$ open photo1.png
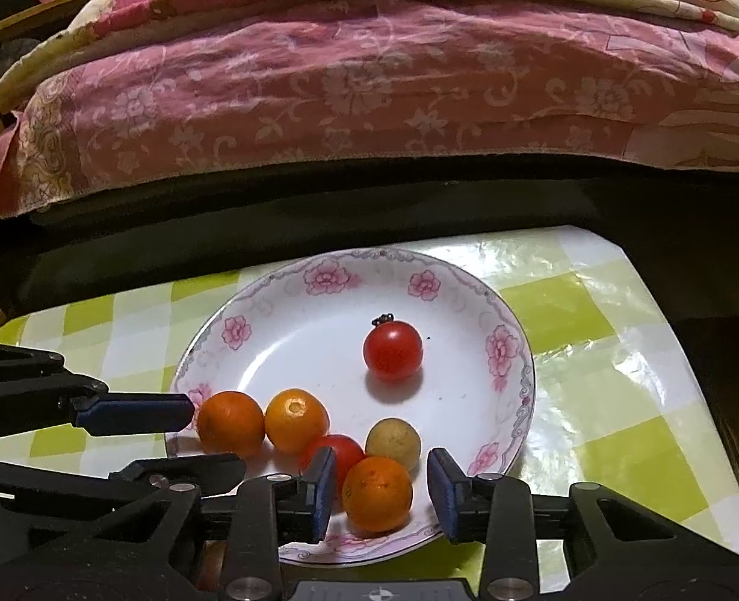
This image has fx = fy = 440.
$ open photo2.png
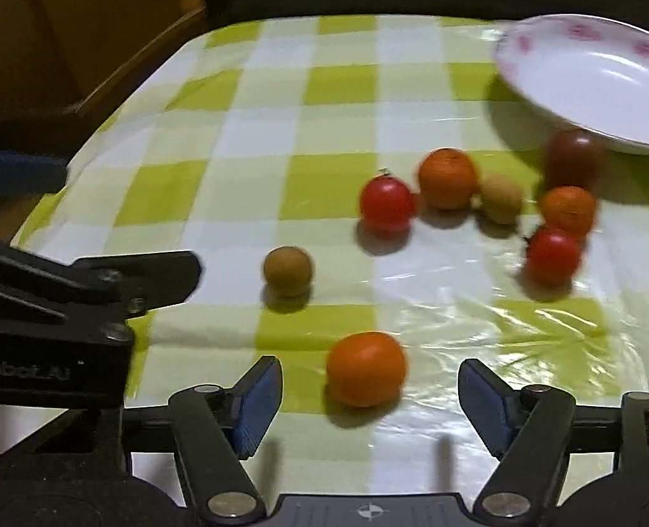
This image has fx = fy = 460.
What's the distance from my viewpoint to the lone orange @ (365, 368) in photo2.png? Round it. Maybe 17 centimetres.
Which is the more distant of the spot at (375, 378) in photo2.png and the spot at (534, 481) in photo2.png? The spot at (375, 378) in photo2.png sits farther back.
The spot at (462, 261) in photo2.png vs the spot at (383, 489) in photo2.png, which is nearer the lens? The spot at (383, 489) in photo2.png is the nearer one.
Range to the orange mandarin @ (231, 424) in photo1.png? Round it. I'd estimate 18 centimetres.
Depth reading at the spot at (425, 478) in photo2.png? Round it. It's roughly 16 centimetres from the lens.
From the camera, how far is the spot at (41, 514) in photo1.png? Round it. The depth is 9 centimetres.
